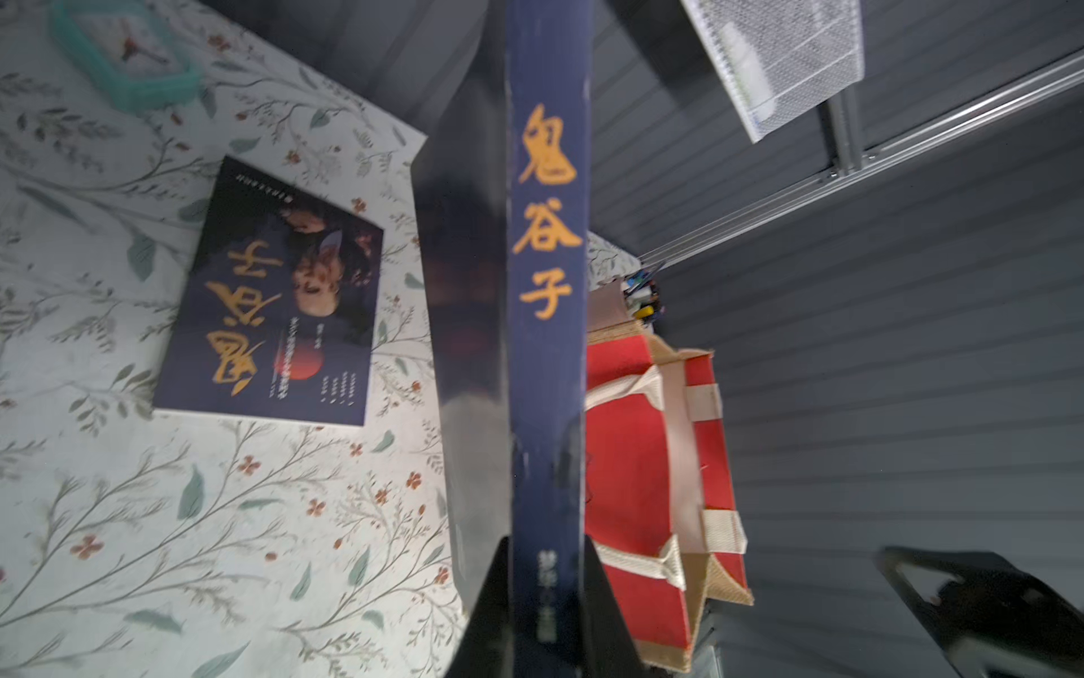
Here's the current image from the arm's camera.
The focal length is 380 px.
The length of the book at (269,349) is about 21 cm.
The z-distance from the camera to the book at (269,349) is 33 cm.
